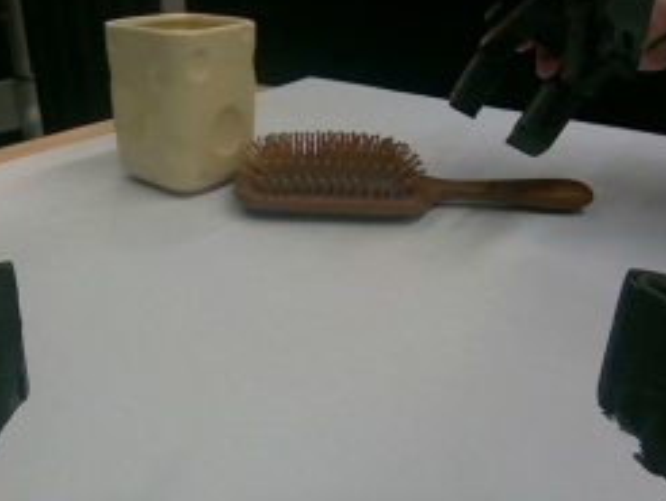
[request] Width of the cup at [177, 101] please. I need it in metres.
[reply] Just about 0.098 m.
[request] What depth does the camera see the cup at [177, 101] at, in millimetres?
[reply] About 375 mm from the camera.
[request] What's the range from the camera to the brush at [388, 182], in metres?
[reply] Estimated at 0.362 m.
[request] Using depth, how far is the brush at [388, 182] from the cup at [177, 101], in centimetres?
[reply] ~14.3 cm
